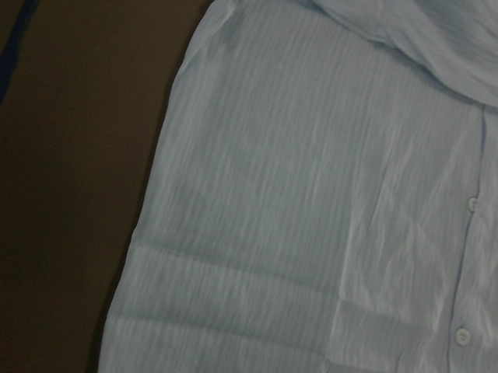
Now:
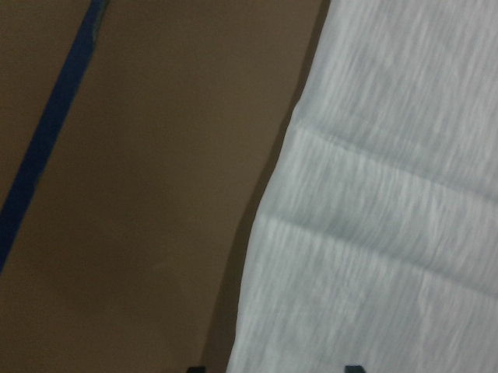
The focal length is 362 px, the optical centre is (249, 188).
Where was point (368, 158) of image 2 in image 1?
[194, 260]
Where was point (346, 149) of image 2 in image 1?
[177, 256]
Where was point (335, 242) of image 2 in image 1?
[171, 328]
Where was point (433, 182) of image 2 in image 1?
[240, 273]
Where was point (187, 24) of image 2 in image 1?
[43, 176]
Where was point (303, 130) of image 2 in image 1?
[141, 248]
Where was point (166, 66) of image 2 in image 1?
[26, 210]
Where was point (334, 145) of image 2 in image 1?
[167, 254]
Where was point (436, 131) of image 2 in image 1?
[240, 236]
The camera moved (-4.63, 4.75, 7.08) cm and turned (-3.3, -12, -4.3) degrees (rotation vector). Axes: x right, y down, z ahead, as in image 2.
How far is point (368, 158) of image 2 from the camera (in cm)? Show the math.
Match in image 1: (194, 260)
Lens distortion: small
With the camera's turn undone = (194, 260) rotated by (3.3, 12, 4.3) degrees = (266, 236)
Parallax in x = 266 - 368 = -102 px
Pixels from centre = 266 - 249 = 17 px
Depth = (focal length * move right - pixels from centre * move ahead) / parallax = (362 * (-4.63) - 17 * 7.08) / (-102) = (-1676.06 - 120.36) / (-102) = -1796.42 / (-102) = 17.6 cm
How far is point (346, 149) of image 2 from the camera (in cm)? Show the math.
Match in image 1: (177, 256)
Lens distortion: small
With the camera's turn undone = (177, 256) rotated by (3.3, 12, 4.3) degrees = (250, 231)
Parallax in x = 250 - 346 = -96 px
Pixels from centre = 250 - 249 = 1 px
Depth = (focal length * move right - pixels from centre * move ahead) / parallax = (362 * (-4.63) - 1 * 7.08) / (-96) = (-1676.06 - 7.08) / (-96) = -1683.14 / (-96) = 17.5 cm
